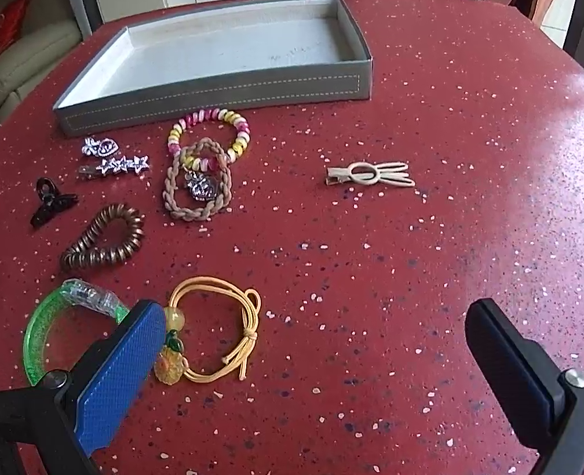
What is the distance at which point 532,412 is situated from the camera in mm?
62

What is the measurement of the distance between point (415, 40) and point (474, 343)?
1.191 ft

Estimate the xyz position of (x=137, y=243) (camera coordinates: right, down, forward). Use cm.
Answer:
(-9.2, 0.5, 19.8)

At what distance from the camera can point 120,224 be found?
0.22 m

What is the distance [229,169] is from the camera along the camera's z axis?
0.24 metres

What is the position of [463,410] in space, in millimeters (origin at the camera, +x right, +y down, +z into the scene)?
(75, 80, 133)

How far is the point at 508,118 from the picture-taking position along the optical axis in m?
0.25

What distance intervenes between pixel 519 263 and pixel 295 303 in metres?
0.13

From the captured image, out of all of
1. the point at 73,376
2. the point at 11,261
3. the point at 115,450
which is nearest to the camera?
the point at 73,376

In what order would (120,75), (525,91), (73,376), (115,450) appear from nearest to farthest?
(73,376) → (115,450) → (525,91) → (120,75)

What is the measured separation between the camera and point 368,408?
0.464 feet

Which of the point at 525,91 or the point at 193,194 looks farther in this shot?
the point at 525,91

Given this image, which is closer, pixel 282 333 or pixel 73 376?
pixel 73 376

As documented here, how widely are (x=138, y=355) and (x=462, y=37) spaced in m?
0.45

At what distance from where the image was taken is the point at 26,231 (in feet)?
0.74

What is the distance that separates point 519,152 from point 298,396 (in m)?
0.23

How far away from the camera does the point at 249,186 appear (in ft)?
0.74

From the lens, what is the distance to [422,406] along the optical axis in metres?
0.14

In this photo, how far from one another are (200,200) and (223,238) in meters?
0.04

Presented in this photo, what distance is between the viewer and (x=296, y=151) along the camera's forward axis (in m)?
0.24

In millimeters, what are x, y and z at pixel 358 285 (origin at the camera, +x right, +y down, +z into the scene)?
(33, 24, 178)

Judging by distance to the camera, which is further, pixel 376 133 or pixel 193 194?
pixel 376 133

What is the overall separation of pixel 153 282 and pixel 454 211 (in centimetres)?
18.0
